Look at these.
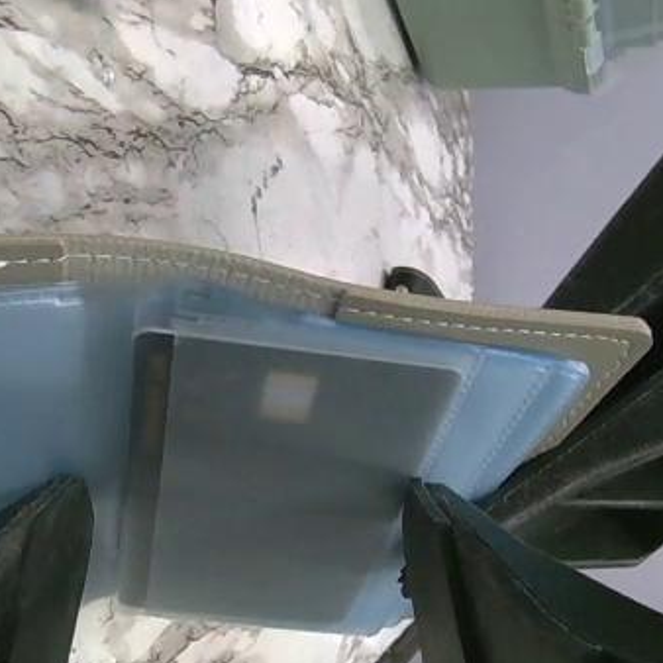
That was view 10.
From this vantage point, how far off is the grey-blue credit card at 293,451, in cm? 13.8 centimeters
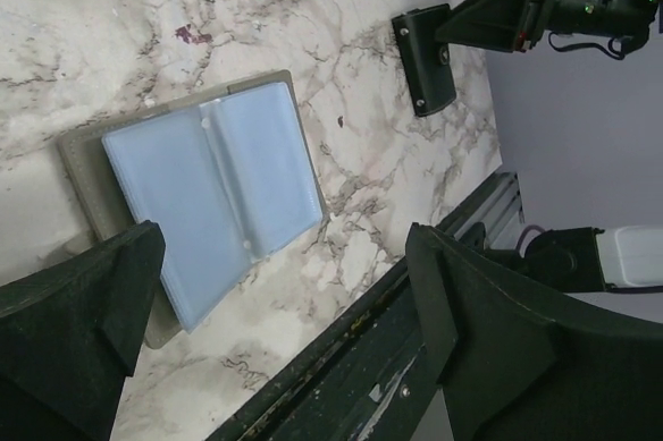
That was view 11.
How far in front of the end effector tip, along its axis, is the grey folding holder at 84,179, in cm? 3.8 centimeters
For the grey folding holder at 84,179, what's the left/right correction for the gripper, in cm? Left 8.5 centimeters
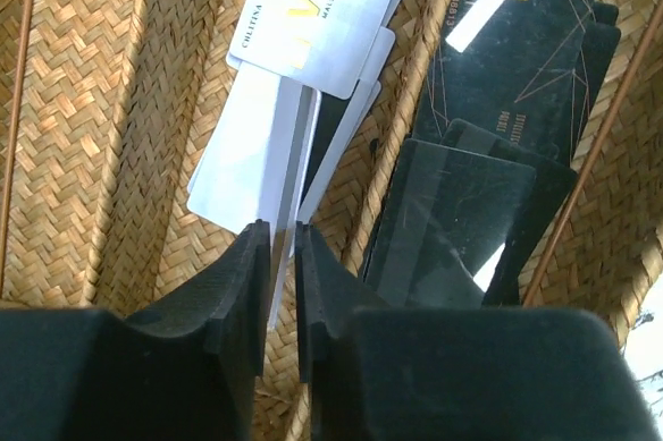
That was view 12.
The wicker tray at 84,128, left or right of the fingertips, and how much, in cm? Left 9.6 centimeters
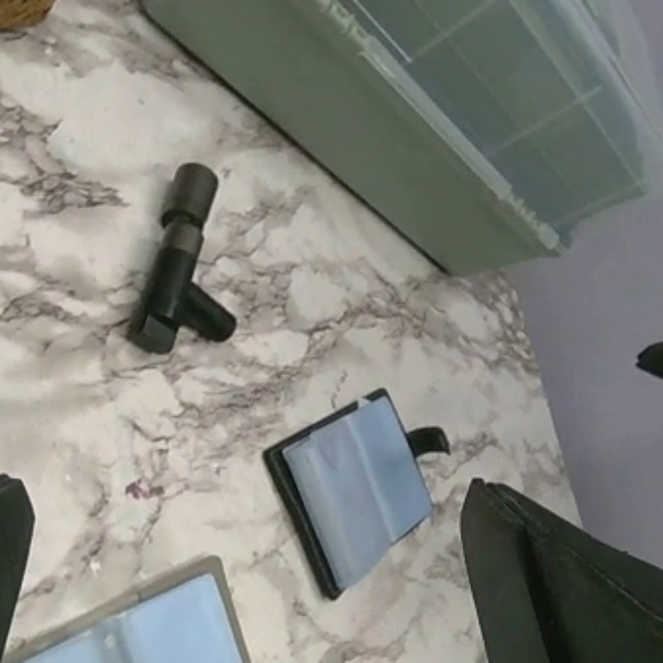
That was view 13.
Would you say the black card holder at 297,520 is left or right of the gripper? Right
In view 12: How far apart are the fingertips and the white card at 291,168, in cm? 4.1 centimeters
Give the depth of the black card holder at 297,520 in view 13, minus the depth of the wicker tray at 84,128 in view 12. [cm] 27.4 centimeters
